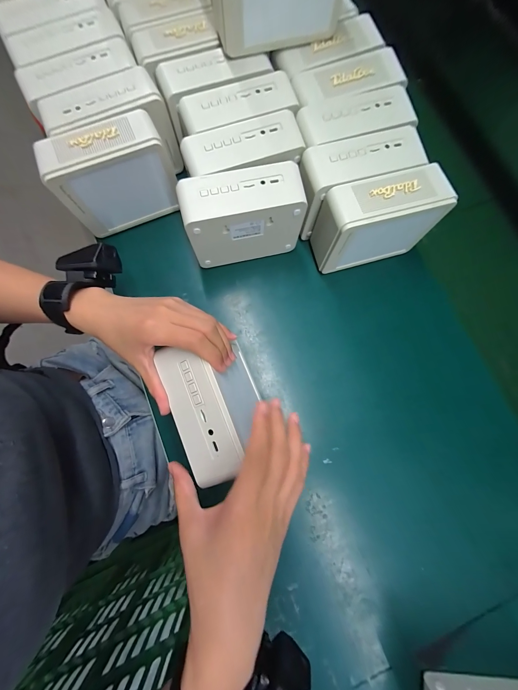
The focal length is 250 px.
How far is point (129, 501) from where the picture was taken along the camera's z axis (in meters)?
0.36

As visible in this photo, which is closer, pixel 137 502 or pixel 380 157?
pixel 380 157

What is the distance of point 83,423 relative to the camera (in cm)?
31.7

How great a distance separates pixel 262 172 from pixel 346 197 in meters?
0.10

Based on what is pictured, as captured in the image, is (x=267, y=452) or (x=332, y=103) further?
(x=332, y=103)

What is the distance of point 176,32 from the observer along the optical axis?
0.30 meters

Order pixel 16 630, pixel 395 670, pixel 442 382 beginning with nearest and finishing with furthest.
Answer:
pixel 16 630
pixel 395 670
pixel 442 382

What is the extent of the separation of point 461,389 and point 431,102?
1.635 ft

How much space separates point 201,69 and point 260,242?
0.21m

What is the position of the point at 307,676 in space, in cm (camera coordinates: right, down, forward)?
(3.6, 24.7, 18.6)

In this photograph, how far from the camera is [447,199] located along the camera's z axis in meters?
0.27

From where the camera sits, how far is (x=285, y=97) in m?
0.29

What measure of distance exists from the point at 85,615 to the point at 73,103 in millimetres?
761

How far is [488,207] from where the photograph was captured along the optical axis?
0.41 meters

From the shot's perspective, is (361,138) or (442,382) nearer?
(361,138)

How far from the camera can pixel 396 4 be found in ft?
1.76

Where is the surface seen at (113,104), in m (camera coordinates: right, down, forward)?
(-0.171, -0.282, 0.292)

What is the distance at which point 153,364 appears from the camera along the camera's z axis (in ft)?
0.79

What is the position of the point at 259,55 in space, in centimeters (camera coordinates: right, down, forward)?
(0.1, -35.1, 30.2)

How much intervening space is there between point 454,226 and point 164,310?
454 mm

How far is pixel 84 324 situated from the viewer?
249 mm

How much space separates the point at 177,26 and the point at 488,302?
557 millimetres

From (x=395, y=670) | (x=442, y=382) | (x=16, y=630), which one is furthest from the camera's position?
(x=442, y=382)
